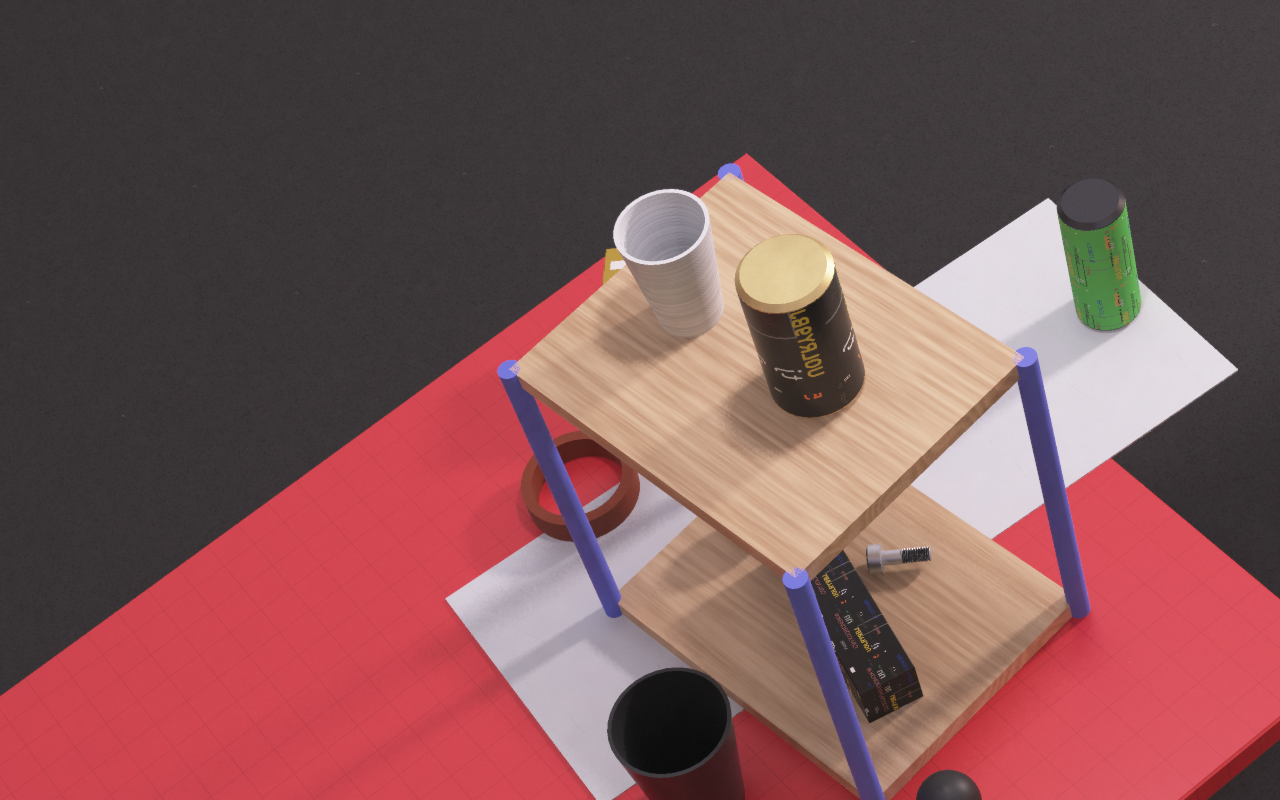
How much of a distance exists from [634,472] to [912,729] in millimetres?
342

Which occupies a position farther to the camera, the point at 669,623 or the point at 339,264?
the point at 339,264

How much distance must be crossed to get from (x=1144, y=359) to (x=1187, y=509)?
2.239ft

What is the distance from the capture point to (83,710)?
2.338 meters

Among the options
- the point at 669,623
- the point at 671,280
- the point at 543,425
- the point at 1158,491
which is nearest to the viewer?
the point at 671,280

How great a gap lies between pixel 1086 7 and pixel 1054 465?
4.909ft

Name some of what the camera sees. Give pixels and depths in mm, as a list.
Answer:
- cup (677, 737): 2141 mm
- can (1099, 253): 2243 mm

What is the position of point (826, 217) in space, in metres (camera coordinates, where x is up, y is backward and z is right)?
(0.209, -3.301, 0.214)

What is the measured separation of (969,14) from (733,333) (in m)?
1.532

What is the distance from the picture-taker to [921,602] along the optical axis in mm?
2189

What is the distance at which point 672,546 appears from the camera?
2.276 m

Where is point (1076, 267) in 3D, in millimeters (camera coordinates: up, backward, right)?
(104, -2268, 343)

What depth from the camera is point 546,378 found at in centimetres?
202.0

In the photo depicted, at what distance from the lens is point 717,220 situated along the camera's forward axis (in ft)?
6.795

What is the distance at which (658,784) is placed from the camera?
204.9 centimetres

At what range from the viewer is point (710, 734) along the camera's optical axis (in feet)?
7.003

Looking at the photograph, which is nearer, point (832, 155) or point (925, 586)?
point (925, 586)

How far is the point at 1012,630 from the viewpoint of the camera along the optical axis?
215.5 cm
